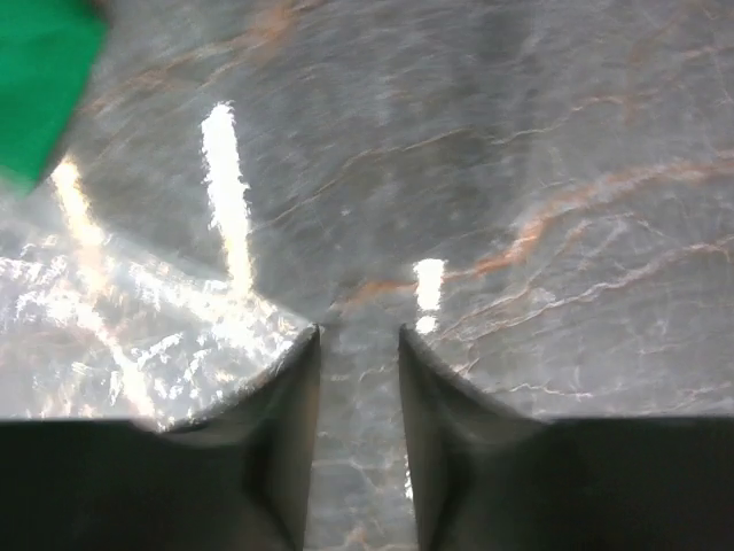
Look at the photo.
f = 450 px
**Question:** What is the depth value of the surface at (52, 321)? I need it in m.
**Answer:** approx. 0.208 m

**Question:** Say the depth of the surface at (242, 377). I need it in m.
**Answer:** approx. 0.211 m

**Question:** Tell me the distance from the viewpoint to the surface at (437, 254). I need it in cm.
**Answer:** approx. 17.2 cm

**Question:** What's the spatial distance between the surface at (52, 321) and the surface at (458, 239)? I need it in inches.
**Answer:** approx. 7.4 in

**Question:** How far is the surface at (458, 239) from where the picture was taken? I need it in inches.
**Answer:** approx. 6.6 in

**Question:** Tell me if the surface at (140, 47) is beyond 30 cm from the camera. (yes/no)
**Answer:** no

